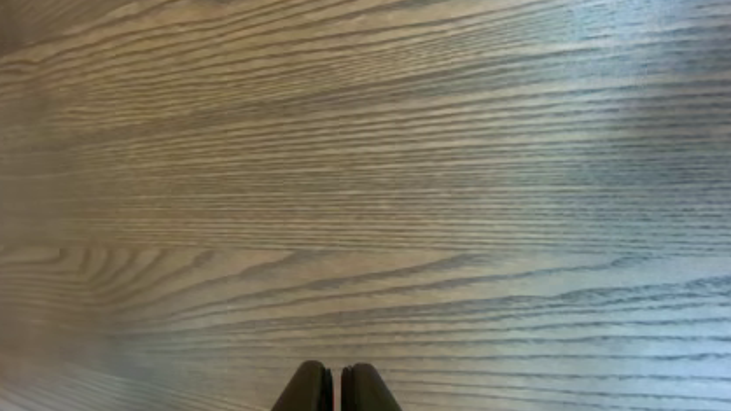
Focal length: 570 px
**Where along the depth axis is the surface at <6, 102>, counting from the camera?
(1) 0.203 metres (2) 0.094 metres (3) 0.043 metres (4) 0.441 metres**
(4)

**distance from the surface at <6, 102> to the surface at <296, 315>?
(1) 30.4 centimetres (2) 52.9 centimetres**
(1)

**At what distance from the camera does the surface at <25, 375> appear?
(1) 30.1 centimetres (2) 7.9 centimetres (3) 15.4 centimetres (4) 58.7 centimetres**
(4)

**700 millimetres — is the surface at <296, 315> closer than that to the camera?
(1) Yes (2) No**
(1)

